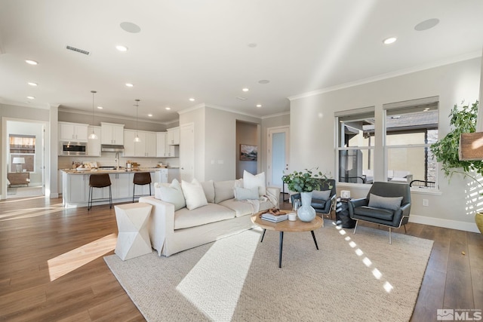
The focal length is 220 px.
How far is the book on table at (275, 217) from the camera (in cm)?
279.9
